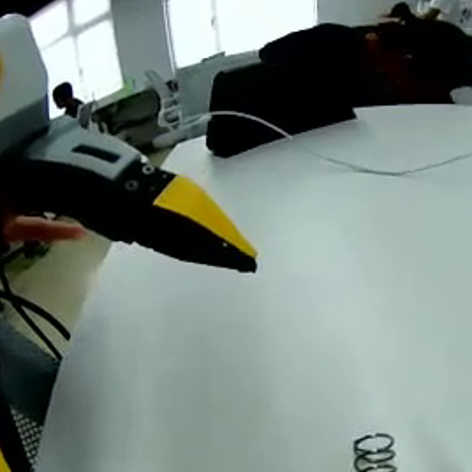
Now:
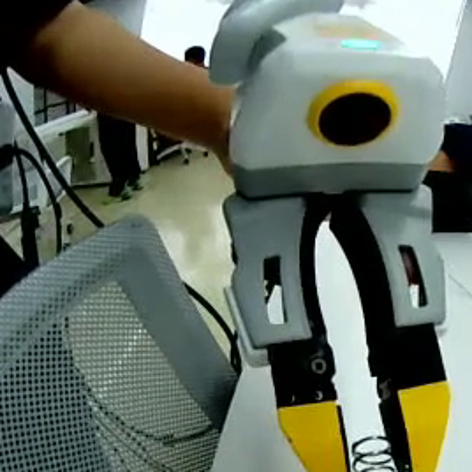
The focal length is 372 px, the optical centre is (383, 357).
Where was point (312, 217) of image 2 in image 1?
moved
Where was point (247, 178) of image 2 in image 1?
moved
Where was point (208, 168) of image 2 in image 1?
hidden
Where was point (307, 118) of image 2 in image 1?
moved
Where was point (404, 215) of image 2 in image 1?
moved
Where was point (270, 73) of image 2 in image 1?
moved
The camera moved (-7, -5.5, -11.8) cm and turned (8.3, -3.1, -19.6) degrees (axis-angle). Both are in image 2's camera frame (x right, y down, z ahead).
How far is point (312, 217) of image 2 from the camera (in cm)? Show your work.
In image 1: it moved, so can't triangulate
Depth by eye ≈ 14.2 cm
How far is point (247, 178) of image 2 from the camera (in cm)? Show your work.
In image 1: it moved, so can't triangulate
Depth by eye ≈ 11.4 cm
